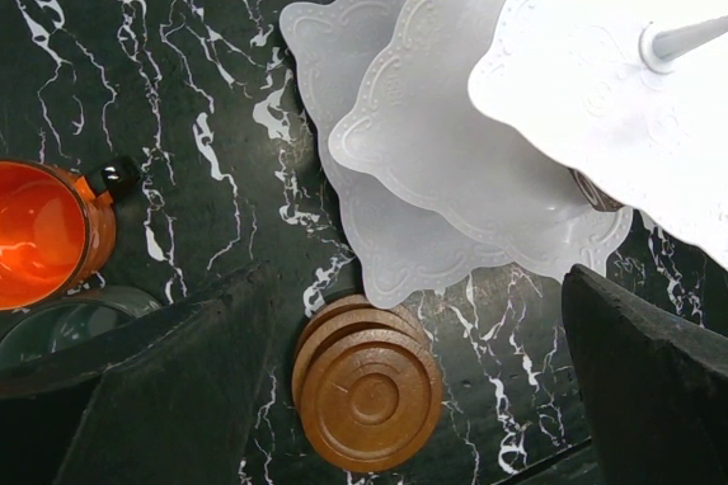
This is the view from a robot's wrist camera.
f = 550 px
> How far are the gripper fingertips from the orange cup at (14, 229) in centimeters? Digits only.
35.6
